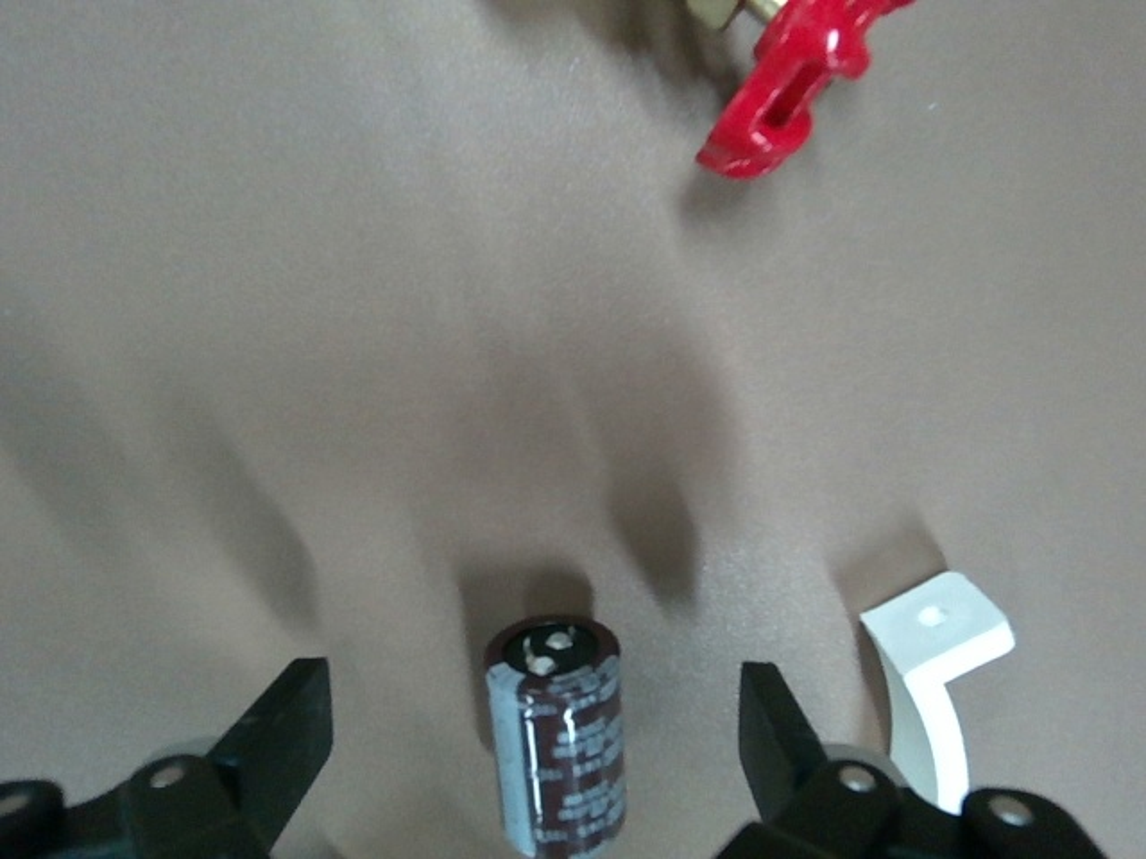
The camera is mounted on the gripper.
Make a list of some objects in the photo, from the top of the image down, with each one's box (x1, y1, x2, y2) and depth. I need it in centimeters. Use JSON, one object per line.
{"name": "red valve handle", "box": [697, 0, 913, 179], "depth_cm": 9.8}
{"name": "white curved bracket", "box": [861, 571, 1015, 812], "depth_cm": 15.5}
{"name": "brown cylindrical capacitor", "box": [485, 616, 625, 859], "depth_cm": 14.2}

